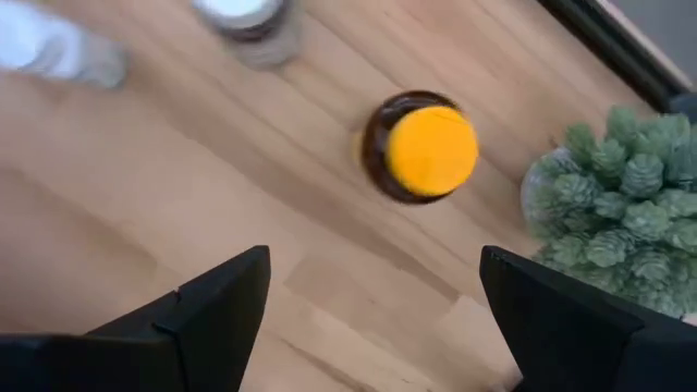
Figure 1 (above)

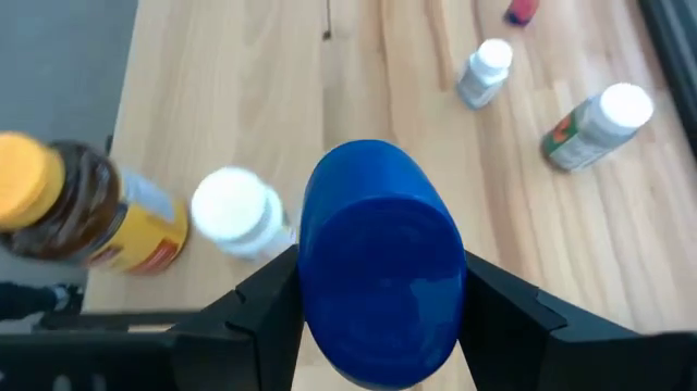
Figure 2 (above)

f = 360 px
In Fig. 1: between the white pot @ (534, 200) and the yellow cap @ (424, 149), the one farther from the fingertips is the white pot.
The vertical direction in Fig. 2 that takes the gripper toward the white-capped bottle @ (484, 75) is up.
